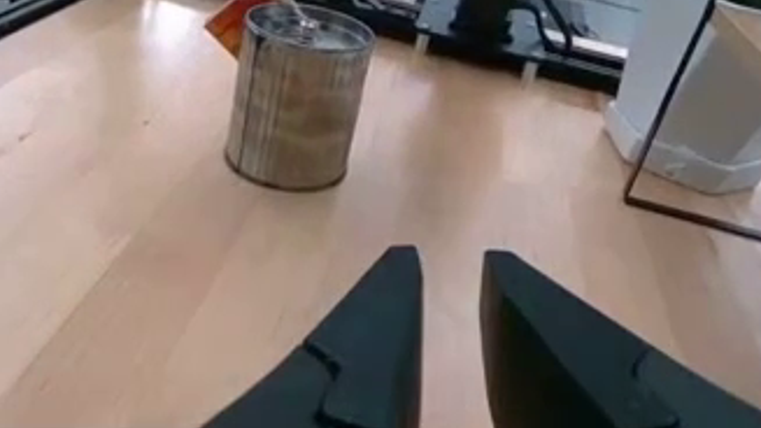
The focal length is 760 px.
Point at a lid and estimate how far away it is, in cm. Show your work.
Position in the image: (315, 29)
Edges: (247, 17), (371, 38)
Size in the image = sqrt((371 - 247)^2 + (38 - 17)^2) = 126 px
True size: about 7.4 cm
Distance = focal length * true size / size in the image = 760 * 7.4 / 126 = 44.6 cm
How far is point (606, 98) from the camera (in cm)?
71.8
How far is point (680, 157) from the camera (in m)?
0.559
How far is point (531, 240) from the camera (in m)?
0.449
